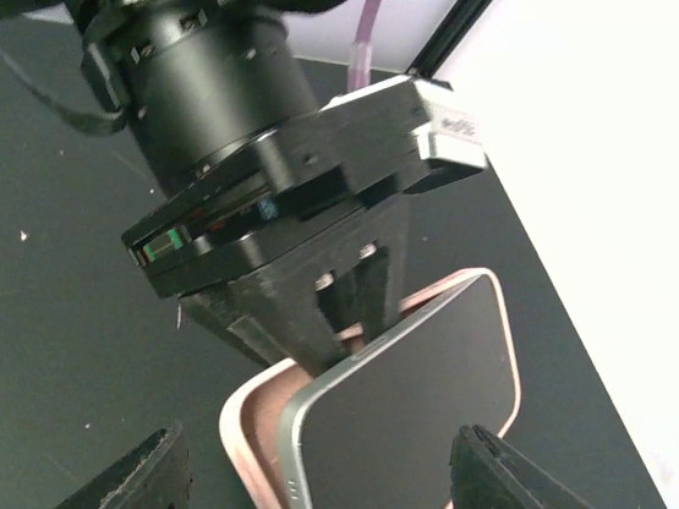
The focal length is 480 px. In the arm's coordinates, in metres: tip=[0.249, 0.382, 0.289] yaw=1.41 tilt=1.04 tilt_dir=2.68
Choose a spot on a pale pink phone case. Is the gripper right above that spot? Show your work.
Pale pink phone case: pixel (252, 411)
Going straight down, the gripper lands at: (237, 484)
Gap right in the image ≈ 0.001 m
Gap up in the image ≈ 0.019 m
Image right, in the arm's axes = (cos(yaw), sin(yaw)) = (cos(1.41), sin(1.41)) = (0.160, 0.987)
Image up, in the arm's axes = (-sin(yaw), cos(yaw)) = (-0.987, 0.160)
Move = gap right × image right + gap up × image up = 0.001 × (0.160, 0.987) + 0.019 × (-0.987, 0.160) = (-0.019, 0.004) m
Goal = tip + move = (0.249, 0.382) + (-0.019, 0.004) = (0.230, 0.386) m
Length of the move = √((-0.019)² + 0.004²) = 0.019 m
Lined up (within 0.02 m)? 0.019 < 0.02, so yes
